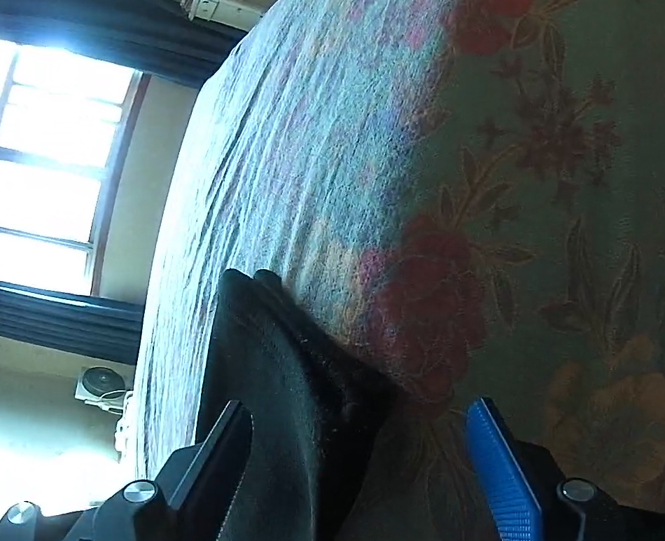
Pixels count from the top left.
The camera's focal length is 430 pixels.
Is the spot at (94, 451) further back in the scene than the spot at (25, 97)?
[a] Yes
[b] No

[b] No

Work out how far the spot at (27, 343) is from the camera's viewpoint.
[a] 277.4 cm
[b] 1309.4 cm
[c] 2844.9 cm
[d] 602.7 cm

[a] 277.4 cm

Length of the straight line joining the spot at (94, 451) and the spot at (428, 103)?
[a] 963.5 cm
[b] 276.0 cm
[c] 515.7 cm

[b] 276.0 cm

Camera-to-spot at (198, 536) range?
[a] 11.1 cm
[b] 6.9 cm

[b] 6.9 cm

